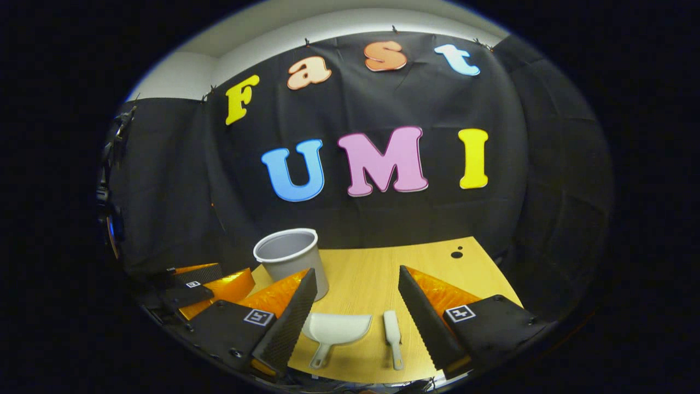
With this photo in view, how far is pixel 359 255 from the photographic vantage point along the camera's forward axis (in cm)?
63.4

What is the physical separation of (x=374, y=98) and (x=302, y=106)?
0.821 ft

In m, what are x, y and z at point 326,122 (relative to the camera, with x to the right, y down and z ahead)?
(-0.083, -0.299, 0.525)

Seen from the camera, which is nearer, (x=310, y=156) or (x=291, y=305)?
(x=291, y=305)

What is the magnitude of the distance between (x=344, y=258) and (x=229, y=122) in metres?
0.832

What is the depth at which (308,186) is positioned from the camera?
2.028ft

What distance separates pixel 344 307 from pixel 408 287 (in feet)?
1.186

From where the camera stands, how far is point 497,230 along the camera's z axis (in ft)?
1.817

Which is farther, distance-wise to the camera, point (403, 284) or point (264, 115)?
point (264, 115)

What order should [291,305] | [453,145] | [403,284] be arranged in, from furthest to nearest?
[453,145] > [403,284] > [291,305]

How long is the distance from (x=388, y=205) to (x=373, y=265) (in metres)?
0.240

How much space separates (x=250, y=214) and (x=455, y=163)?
2.873 ft

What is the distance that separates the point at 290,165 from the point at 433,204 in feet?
1.767

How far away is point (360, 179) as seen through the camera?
0.577 m

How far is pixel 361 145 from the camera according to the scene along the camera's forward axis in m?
0.533

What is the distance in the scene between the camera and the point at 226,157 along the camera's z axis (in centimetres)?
63.1

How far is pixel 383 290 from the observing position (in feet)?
1.389

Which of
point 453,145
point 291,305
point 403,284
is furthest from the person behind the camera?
point 453,145

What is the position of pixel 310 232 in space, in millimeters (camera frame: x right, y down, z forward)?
(-104, 91, 439)

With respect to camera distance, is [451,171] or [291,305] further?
[451,171]

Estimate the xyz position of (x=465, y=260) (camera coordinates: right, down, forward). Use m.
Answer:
(0.381, 0.222, 0.459)

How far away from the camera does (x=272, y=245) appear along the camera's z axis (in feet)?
1.457

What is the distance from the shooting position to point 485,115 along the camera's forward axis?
40.9 centimetres
